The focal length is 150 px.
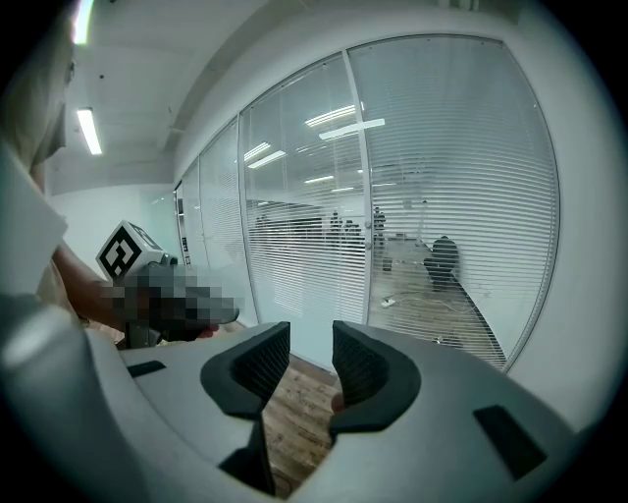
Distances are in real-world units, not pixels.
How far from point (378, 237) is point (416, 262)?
0.799 ft

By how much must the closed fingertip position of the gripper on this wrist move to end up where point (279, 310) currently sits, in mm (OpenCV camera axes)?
(-307, 520, 1202)

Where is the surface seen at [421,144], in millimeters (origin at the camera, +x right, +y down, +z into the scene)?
(546, -526, 550)

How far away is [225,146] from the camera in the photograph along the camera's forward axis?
4.474ft

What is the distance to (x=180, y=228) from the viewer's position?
3023 millimetres

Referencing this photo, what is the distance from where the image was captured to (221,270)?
181.0 cm

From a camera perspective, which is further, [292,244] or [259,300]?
[259,300]

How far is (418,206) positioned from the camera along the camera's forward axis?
628 mm

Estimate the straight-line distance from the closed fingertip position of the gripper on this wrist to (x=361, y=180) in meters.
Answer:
0.823

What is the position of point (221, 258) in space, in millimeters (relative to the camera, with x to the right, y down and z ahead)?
(-1188, 119, 1744)

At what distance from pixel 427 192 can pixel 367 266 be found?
1.647 ft

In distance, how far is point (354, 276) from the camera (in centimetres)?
87.0

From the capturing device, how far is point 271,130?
99.6cm

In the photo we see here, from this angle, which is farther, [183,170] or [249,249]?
[183,170]

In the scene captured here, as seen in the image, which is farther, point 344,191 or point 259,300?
point 259,300

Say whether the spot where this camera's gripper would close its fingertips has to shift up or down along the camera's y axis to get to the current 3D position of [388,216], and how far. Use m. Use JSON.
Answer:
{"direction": "up", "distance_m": 0.226}

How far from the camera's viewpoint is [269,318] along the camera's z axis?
4.673 ft

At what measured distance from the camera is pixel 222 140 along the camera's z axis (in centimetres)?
138.9

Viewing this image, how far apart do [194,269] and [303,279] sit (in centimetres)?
279.7

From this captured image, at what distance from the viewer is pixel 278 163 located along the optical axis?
1.017 metres

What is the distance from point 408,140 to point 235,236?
1.626 meters

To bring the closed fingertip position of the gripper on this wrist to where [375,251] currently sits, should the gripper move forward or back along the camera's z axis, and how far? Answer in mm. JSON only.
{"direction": "forward", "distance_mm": 672}

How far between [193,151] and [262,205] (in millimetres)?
2231

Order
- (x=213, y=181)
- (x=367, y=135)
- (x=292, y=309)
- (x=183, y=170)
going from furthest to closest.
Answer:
(x=183, y=170), (x=213, y=181), (x=292, y=309), (x=367, y=135)

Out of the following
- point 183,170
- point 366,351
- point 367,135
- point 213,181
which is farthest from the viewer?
point 183,170

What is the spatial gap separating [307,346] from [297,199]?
1245 millimetres

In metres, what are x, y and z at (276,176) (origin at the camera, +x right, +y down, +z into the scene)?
(-0.279, -0.562, 1.048)
